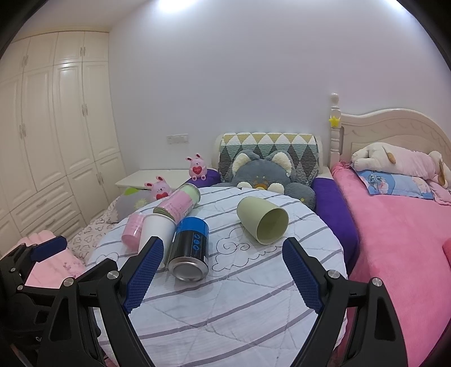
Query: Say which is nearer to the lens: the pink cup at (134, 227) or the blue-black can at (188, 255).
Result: the blue-black can
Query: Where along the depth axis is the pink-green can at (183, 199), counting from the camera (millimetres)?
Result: around 433 mm
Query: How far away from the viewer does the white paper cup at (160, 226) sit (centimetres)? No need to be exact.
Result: around 31 cm
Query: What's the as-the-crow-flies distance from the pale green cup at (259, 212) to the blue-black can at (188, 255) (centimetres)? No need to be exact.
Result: around 15 cm
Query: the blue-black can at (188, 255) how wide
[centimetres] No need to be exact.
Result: around 6 cm
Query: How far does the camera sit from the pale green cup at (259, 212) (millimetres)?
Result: around 317 mm
